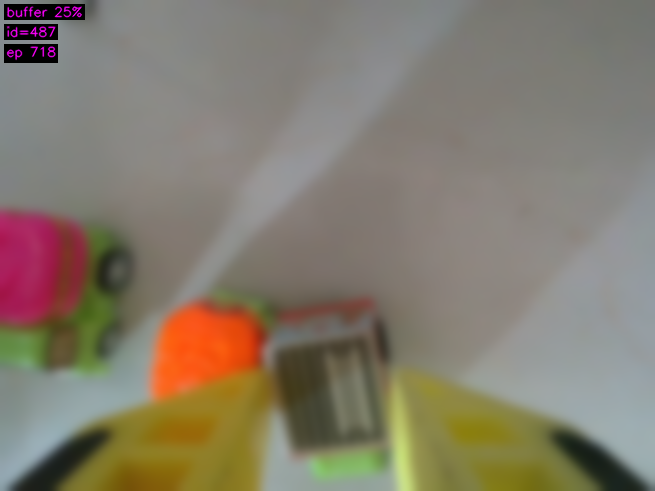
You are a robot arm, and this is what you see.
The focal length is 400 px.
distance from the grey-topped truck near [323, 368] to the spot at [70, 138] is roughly 4.3 in
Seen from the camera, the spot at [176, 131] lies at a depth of 5.0 in.
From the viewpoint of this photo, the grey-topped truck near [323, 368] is 3.7 in away.
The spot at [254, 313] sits 4.2 in from the camera.
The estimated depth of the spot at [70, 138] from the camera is 5.1 in.
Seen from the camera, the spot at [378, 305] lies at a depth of 5.0 in.
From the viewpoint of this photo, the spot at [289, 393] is 3.7 in away.
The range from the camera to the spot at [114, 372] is 5.3 in.
